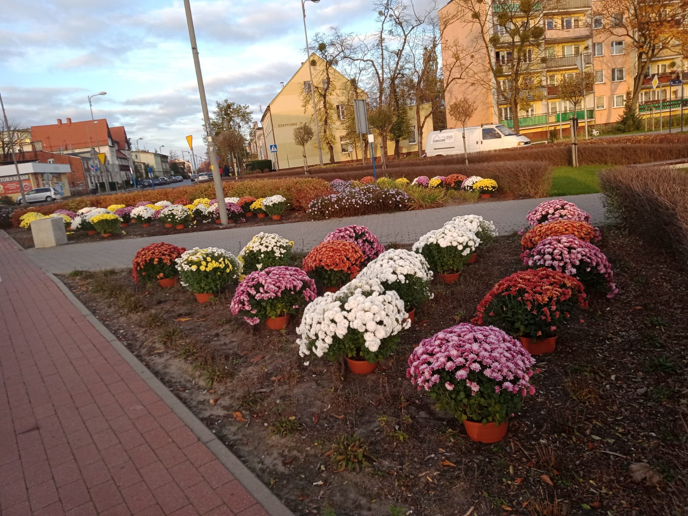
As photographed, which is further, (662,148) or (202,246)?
(662,148)

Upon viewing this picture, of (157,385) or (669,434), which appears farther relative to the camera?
(157,385)

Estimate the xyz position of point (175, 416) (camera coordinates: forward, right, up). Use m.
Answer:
(3.85, -1.36, -1.27)

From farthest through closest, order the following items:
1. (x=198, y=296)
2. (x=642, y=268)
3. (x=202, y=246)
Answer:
(x=202, y=246) > (x=198, y=296) > (x=642, y=268)

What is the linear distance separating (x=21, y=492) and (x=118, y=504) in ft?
2.42

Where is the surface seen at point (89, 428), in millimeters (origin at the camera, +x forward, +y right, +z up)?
(3779, -2011, -1346)

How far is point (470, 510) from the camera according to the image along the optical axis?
2609 millimetres

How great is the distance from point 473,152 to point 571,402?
22.5 metres

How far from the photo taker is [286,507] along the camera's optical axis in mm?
2770

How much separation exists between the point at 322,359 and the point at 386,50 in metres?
33.4

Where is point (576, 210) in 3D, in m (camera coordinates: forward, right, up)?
(6.77, 3.29, 0.67)

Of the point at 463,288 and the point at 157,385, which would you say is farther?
the point at 463,288

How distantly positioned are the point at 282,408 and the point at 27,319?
508 cm

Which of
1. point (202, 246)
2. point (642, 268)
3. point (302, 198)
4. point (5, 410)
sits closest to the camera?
point (5, 410)

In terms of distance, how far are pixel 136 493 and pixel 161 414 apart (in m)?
0.96

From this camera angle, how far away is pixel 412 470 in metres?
2.98

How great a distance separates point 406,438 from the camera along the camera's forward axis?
10.7ft

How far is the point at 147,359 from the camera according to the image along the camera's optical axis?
511cm

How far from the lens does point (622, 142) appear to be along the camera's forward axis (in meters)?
19.0

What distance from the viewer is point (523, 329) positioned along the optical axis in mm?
3988

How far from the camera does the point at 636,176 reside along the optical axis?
617cm

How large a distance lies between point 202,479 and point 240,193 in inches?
606

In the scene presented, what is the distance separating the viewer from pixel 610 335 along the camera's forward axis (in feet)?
14.0
